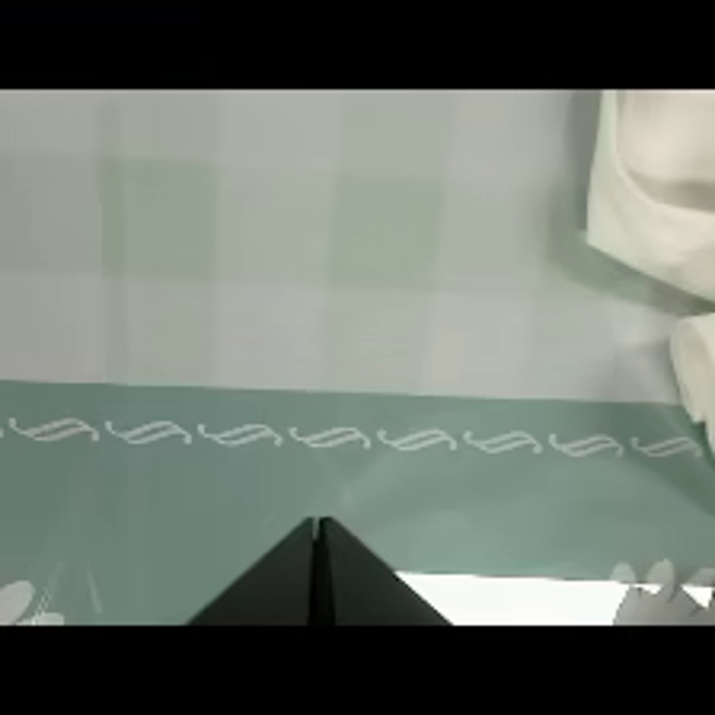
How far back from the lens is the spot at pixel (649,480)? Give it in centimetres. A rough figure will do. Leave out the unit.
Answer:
33
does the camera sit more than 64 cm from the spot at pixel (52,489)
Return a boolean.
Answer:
false
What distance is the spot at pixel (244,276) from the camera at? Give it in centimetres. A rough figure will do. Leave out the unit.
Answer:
28
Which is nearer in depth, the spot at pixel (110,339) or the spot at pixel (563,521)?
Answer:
spot at pixel (110,339)
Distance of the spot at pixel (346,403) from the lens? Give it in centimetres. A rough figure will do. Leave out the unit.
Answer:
31
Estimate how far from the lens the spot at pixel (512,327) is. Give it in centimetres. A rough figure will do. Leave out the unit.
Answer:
30
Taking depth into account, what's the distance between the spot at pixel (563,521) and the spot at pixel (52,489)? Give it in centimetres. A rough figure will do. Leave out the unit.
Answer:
23
